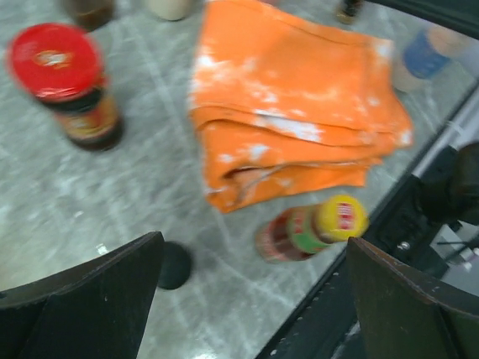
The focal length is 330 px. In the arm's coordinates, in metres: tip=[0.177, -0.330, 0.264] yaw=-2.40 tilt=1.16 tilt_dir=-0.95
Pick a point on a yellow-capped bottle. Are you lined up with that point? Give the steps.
Yellow-capped bottle: pixel (303, 231)
Going straight down, the gripper lands at: (204, 272)
Offset right in the picture ≈ 0.062 m
Offset up in the picture ≈ 0.026 m
Picture right, in the arm's axes = (cos(yaw), sin(yaw)) = (cos(-2.40), sin(-2.40)) = (-0.737, -0.675)
Picture up, in the arm's axes = (-sin(yaw), cos(yaw)) = (0.675, -0.737)
Move = offset right × picture right + offset up × picture up = 0.062 × (-0.737, -0.675) + 0.026 × (0.675, -0.737) = (-0.028, -0.061) m
Goal = tip + move = (0.177, -0.330) + (-0.028, -0.061) = (0.149, -0.391) m
Length of the move = √((-0.028)² + (-0.061)²) = 0.067 m
Lined up (within 0.02 m)? 0.067 ≥ 0.02, so no
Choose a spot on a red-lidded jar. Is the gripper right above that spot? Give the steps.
Red-lidded jar: pixel (55, 60)
Going straight down, the gripper lands at: (204, 272)
Offset right in the picture ≈ -0.139 m
Offset up in the picture ≈ 0.150 m
Picture right, in the arm's axes = (cos(yaw), sin(yaw)) = (cos(-2.40), sin(-2.40)) = (-0.737, -0.675)
Picture up, in the arm's axes = (-sin(yaw), cos(yaw)) = (0.675, -0.737)
Move = offset right × picture right + offset up × picture up = -0.139 × (-0.737, -0.675) + 0.150 × (0.675, -0.737) = (0.204, -0.017) m
Goal = tip + move = (0.177, -0.330) + (0.204, -0.017) = (0.381, -0.347) m
Length of the move = √(0.204² + (-0.017)²) = 0.205 m
Lined up (within 0.02 m)? 0.205 ≥ 0.02, so no
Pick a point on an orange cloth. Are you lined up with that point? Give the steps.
Orange cloth: pixel (296, 108)
Going straight down, the gripper lands at: (204, 272)
Offset right in the picture ≈ 0.096 m
Offset up in the picture ≈ 0.202 m
Picture right, in the arm's axes = (cos(yaw), sin(yaw)) = (cos(-2.40), sin(-2.40)) = (-0.737, -0.675)
Picture up, in the arm's axes = (-sin(yaw), cos(yaw)) = (0.675, -0.737)
Move = offset right × picture right + offset up × picture up = 0.096 × (-0.737, -0.675) + 0.202 × (0.675, -0.737) = (0.066, -0.214) m
Goal = tip + move = (0.177, -0.330) + (0.066, -0.214) = (0.243, -0.544) m
Length of the move = √(0.066² + (-0.214)²) = 0.224 m
Lined up (within 0.02 m)? 0.224 ≥ 0.02, so no
